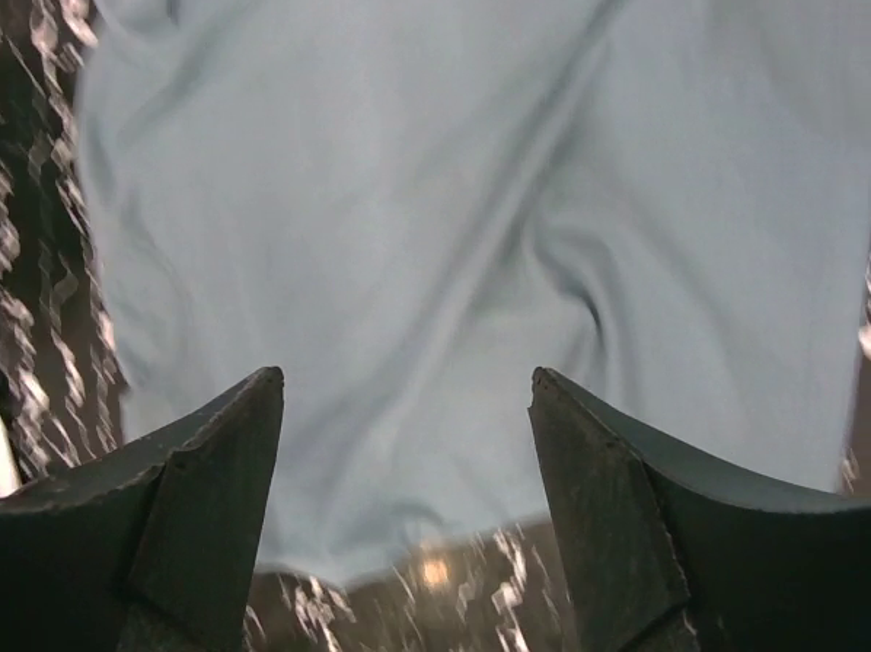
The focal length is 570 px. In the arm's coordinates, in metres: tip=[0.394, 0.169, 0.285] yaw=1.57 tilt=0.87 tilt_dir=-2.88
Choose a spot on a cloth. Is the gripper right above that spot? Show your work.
Cloth: at (412, 179)
Spot straight below the gripper: (523, 321)
Error right in the image ≈ -0.079 m
Error up in the image ≈ 0.105 m
Image right, in the arm's axes = (cos(yaw), sin(yaw)) = (cos(1.57), sin(1.57)) = (0.001, 1.000)
Image up, in the arm's axes = (-sin(yaw), cos(yaw)) = (-1.000, 0.001)
Move = error right * image right + error up * image up = -0.079 * (0.001, 1.000) + 0.105 * (-1.000, 0.001) = (-0.105, -0.079) m
Target = tip + move = (0.394, 0.169) + (-0.105, -0.079) = (0.289, 0.090) m
Distance to move = sqrt((-0.105)^2 + (-0.079)^2) = 0.131 m
Lined up (within 0.02 m)? 0.131 >= 0.02, so no
